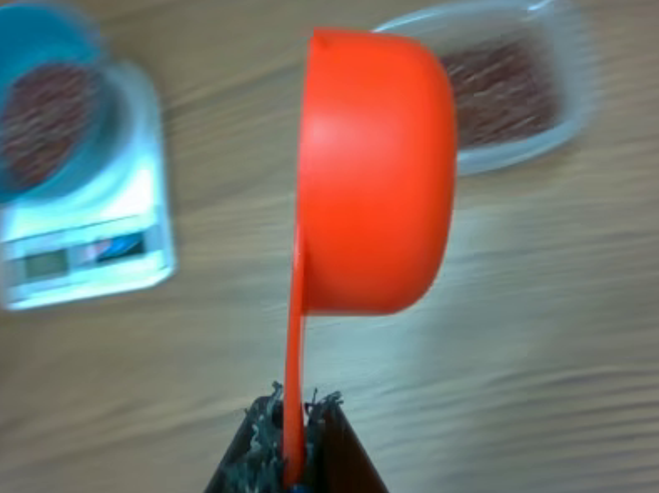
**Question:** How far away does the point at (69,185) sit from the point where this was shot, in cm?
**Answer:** Close to 41.7 cm.

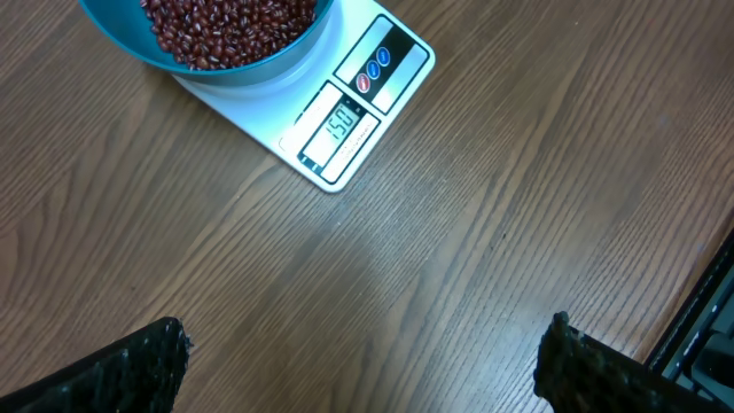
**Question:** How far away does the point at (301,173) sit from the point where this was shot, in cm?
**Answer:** Close to 31.7 cm.

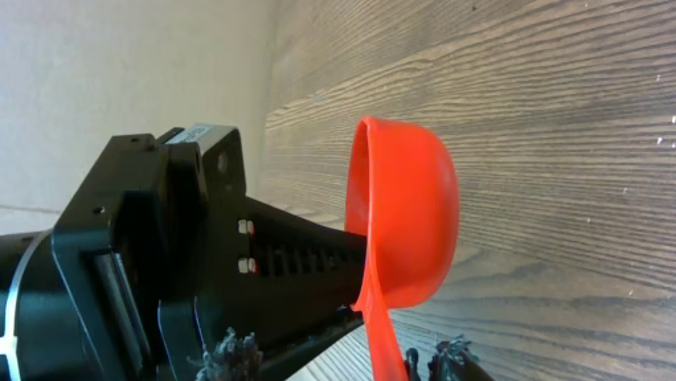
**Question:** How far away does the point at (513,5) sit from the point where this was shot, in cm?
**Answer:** Close to 29.1 cm.

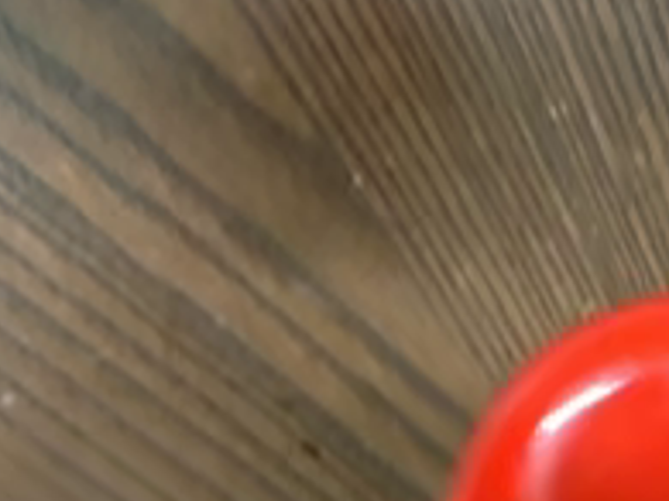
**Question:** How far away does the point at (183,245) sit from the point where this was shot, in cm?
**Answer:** Close to 21.8 cm.

